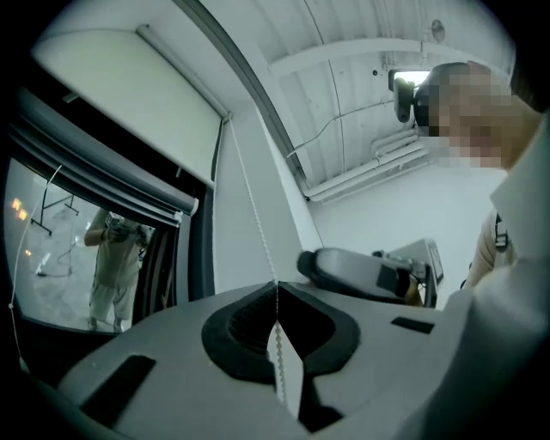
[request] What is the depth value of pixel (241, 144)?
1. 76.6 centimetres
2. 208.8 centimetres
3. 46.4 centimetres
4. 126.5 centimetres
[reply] 3
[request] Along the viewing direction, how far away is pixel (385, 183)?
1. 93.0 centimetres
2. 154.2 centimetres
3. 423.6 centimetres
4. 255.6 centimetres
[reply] 2
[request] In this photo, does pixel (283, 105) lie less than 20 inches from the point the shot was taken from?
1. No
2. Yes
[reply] 1
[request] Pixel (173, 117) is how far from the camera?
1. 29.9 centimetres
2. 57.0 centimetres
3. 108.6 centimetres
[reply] 1
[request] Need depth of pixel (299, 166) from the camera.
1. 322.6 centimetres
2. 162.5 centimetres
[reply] 2
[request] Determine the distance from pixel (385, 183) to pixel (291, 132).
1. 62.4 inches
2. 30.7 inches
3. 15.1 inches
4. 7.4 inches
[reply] 1
